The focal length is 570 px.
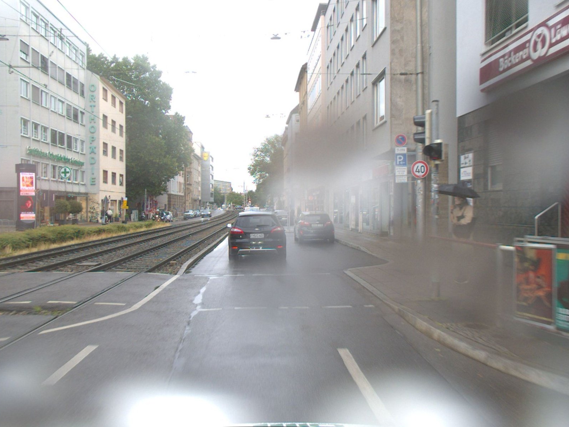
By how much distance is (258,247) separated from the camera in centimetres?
1667

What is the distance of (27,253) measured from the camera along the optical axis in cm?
1987

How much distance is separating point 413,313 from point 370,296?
1908mm

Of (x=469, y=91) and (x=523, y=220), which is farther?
(x=469, y=91)

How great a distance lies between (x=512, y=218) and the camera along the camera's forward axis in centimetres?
1388

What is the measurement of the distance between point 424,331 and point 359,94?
29.6 metres

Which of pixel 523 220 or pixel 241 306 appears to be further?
pixel 523 220

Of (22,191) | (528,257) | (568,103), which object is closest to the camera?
(528,257)

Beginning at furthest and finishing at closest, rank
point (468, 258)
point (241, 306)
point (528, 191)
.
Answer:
1. point (528, 191)
2. point (468, 258)
3. point (241, 306)

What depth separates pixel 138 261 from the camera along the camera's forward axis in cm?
1894

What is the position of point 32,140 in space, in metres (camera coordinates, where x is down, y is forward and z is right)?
(-6.19, 50.51, -22.42)

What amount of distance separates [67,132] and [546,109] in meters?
56.0

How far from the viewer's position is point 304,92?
7176 centimetres

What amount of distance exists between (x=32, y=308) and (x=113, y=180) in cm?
6680

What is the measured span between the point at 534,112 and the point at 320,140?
40433 mm

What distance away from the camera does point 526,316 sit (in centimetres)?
646

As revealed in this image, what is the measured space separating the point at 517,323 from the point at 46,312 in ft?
20.8

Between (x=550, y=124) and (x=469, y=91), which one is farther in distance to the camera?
(x=469, y=91)

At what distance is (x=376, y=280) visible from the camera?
457 inches

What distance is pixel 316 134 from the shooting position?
57.0 m

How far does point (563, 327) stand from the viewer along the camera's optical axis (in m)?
5.96

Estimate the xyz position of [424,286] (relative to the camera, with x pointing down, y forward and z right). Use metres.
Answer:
(1.25, 10.44, 2.52)

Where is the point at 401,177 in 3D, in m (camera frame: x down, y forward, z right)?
(-1.24, 20.65, 4.17)
